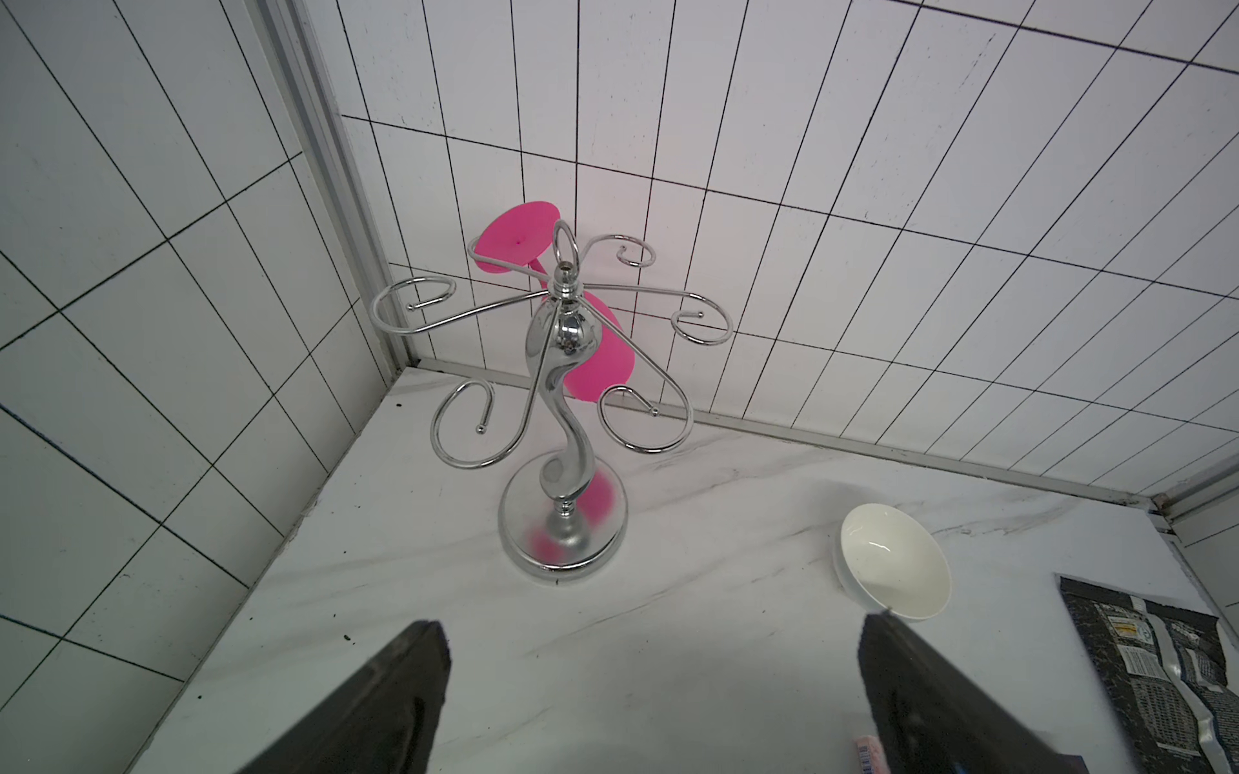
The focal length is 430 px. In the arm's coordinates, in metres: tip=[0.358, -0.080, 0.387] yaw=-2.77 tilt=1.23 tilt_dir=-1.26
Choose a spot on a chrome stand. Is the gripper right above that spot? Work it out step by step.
Chrome stand: at (565, 501)
Going straight down, the gripper lands at: (565, 773)
Gap right in the picture ~ -0.024 m
Gap up in the picture ~ 0.199 m
Picture right, in the arm's axes = (cos(yaw), sin(yaw)) = (cos(-2.77), sin(-2.77)) = (-0.932, -0.363)
Picture up, in the arm's axes = (-sin(yaw), cos(yaw)) = (0.363, -0.932)
Move = gap right * picture right + gap up * picture up = -0.024 * (-0.932, -0.363) + 0.199 * (0.363, -0.932) = (0.095, -0.177) m
New position = tip + move = (0.358, -0.080) + (0.095, -0.177) = (0.453, -0.257) m
Length of the move = sqrt(0.095**2 + (-0.177)**2) = 0.201 m
Lined up (within 0.02 m)? 0.201 >= 0.02, so no
